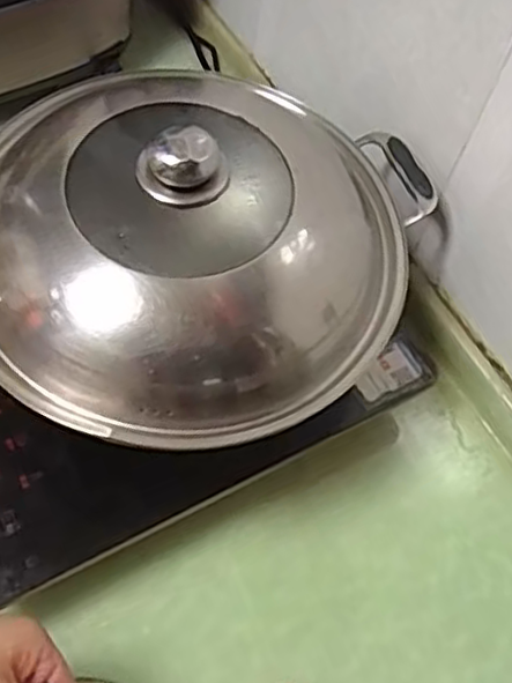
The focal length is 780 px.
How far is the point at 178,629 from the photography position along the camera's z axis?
604mm

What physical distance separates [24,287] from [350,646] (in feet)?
1.16

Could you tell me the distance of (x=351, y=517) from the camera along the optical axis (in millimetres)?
654

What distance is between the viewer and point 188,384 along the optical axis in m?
0.49

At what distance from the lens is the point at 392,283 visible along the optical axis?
0.57m

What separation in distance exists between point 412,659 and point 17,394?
1.115 ft

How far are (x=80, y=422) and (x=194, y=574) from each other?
0.19 m

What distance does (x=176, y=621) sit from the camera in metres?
0.61

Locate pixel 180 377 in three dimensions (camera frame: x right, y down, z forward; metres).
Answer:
(-0.048, 0.020, 0.489)

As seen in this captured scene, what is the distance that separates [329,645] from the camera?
609mm

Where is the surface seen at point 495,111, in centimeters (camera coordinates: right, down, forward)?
(17.2, -16.8, 56.0)

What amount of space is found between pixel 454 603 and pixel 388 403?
0.15 metres

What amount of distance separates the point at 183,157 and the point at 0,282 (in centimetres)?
19.5

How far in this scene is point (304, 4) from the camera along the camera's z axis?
766 mm

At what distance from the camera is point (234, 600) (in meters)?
0.62

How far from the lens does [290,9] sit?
0.79 m

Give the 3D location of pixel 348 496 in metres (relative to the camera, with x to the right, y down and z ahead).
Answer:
(0.072, 0.119, 0.663)
